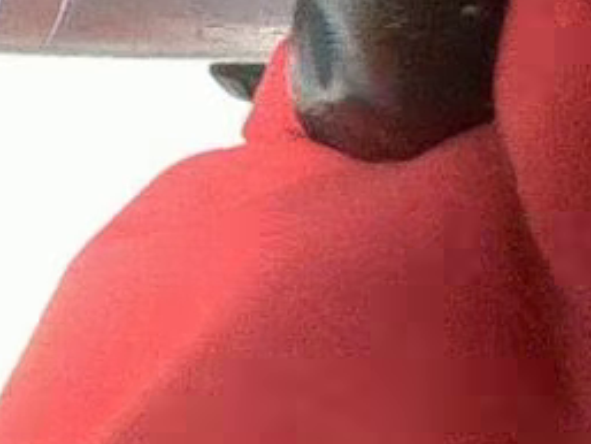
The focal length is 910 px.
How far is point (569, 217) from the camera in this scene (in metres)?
0.06

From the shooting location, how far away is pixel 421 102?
0.07 metres

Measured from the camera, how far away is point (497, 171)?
0.217ft

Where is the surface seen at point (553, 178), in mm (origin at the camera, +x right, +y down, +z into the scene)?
(17, -3, 58)

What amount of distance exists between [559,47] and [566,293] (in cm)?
1.6

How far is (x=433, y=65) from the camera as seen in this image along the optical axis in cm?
6.8

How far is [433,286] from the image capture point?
6.3 cm

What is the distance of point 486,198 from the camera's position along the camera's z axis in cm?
6.5

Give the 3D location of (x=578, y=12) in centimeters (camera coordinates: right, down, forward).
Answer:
(1.8, -1.3, 5.4)

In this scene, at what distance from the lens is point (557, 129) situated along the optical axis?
2.28 inches

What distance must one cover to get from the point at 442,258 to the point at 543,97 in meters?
0.01

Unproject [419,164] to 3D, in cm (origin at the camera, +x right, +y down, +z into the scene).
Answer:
(1.0, -0.5, 7.2)

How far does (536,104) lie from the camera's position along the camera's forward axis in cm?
5.8

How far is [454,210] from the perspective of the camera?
6.5cm

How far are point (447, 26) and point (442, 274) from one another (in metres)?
0.02
